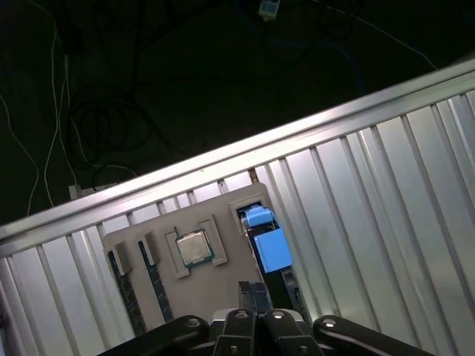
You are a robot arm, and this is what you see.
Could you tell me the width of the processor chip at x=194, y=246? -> 1.3 inches
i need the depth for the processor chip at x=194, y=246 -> 13.4 inches
